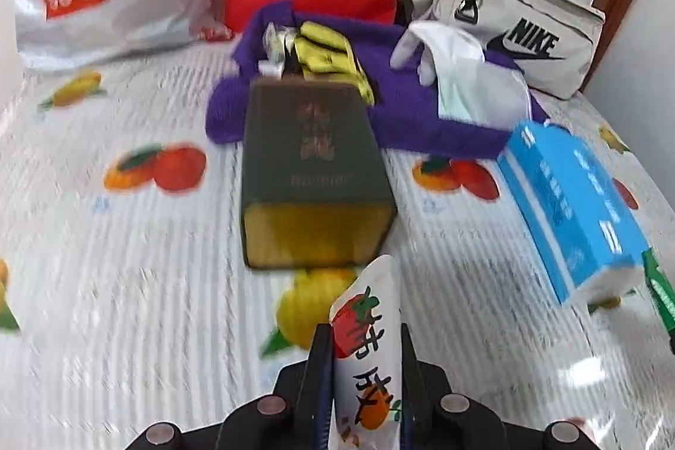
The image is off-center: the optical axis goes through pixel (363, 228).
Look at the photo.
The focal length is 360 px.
Hey, could you tell me where the white snack packet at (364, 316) sits relative to the gripper camera? Give me x, y, z in cm, with the axes defined as x right, y down, z forward.
=> [0.1, 2.2, 10.5]
